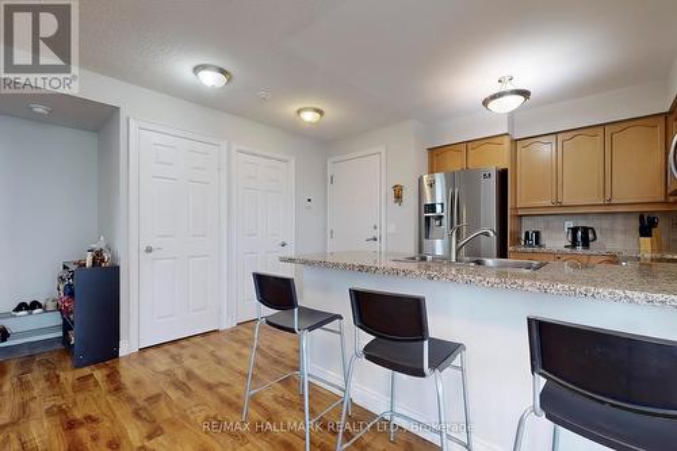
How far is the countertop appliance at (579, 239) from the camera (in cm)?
331.6
